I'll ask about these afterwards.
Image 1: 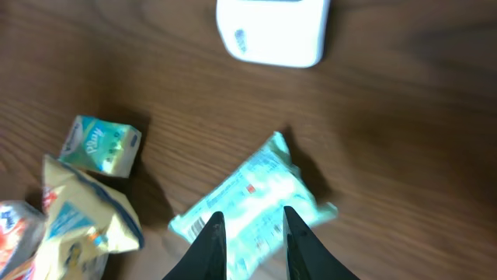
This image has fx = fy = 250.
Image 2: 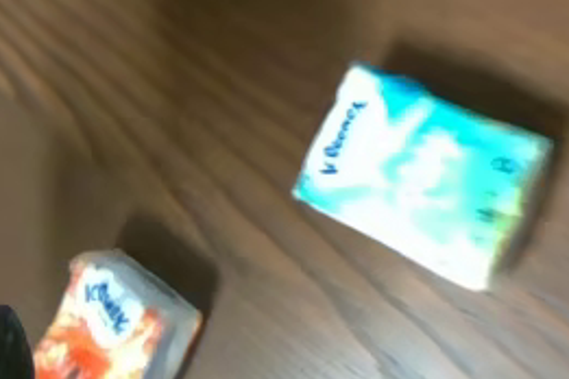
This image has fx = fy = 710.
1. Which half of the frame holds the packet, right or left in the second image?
right
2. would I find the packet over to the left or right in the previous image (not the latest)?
left
